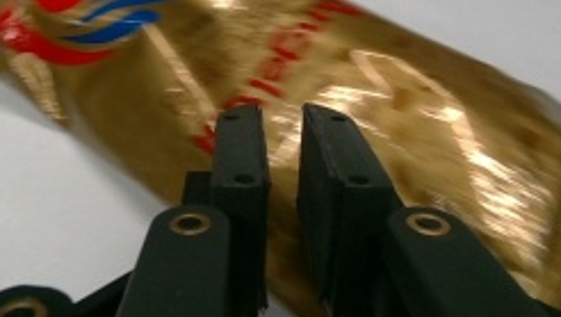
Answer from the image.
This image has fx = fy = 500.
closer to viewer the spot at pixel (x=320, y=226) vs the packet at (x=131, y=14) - The spot at pixel (x=320, y=226)
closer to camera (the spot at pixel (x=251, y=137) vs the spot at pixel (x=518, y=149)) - The spot at pixel (x=251, y=137)
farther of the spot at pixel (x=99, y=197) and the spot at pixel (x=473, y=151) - The spot at pixel (x=99, y=197)
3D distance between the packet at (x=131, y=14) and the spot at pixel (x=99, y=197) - 5.5 cm
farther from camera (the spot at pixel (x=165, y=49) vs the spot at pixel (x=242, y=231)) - The spot at pixel (x=165, y=49)
